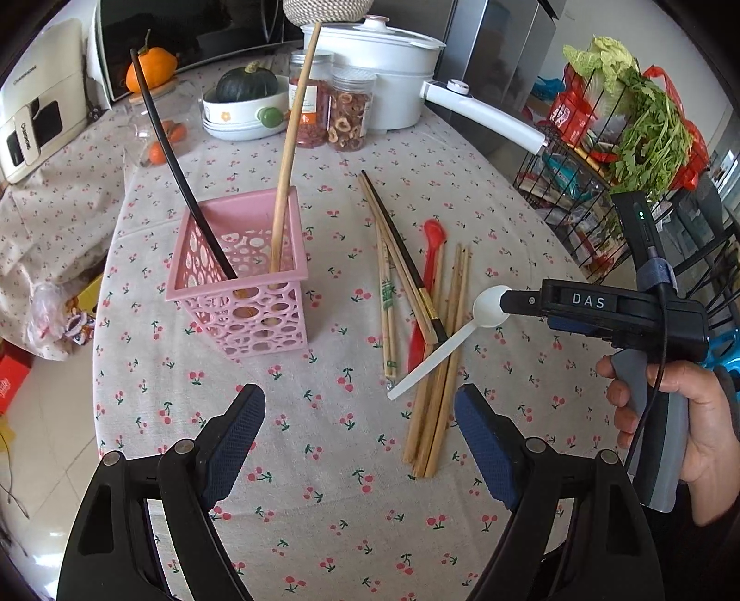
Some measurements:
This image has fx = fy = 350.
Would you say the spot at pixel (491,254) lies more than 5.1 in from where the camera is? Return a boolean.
true
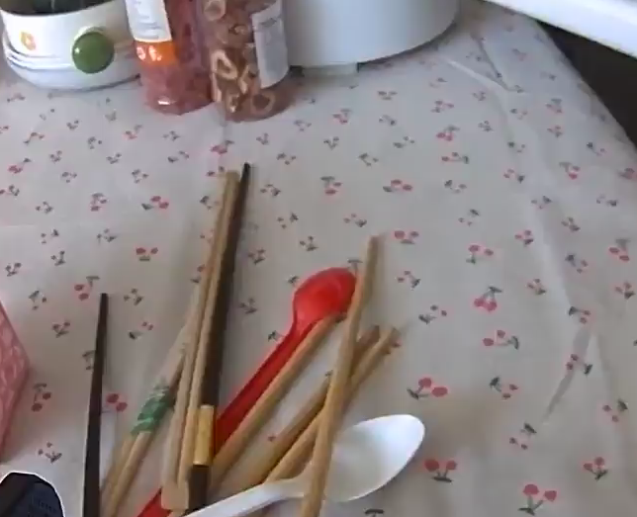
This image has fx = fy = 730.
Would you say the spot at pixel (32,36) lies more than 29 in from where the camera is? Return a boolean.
false
